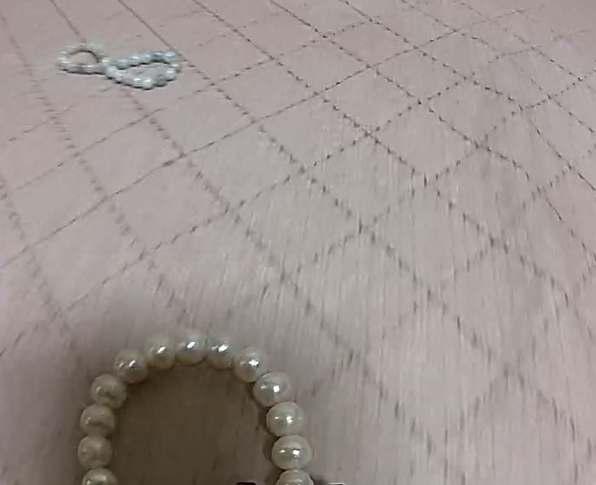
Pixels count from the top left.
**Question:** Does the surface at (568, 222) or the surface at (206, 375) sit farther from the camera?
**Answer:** The surface at (568, 222), it's more distant.

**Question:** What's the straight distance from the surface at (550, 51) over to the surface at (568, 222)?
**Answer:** Just about 5.6 inches.

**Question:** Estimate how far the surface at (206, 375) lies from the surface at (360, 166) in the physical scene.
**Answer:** It's about 3.9 inches.

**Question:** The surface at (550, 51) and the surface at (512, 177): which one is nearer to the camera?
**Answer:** It's the surface at (512, 177).

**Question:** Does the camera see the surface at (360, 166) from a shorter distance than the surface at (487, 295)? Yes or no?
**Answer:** No

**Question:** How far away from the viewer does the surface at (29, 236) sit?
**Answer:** It's about 6.7 inches away.

